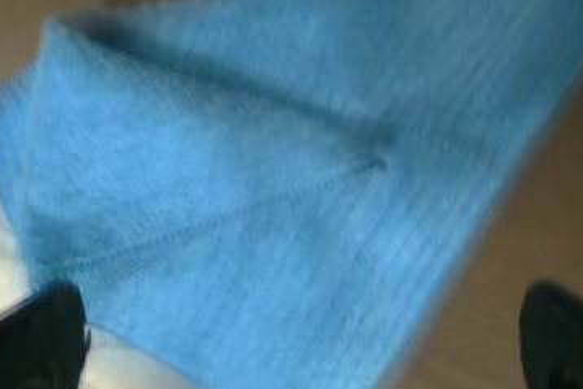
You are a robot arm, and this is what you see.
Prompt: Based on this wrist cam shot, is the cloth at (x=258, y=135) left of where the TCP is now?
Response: Yes

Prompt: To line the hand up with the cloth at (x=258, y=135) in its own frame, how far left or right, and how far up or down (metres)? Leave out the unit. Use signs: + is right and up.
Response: -0.017, -0.026

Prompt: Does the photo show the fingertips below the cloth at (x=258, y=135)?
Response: Yes

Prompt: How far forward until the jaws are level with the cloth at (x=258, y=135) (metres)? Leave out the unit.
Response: 0.135

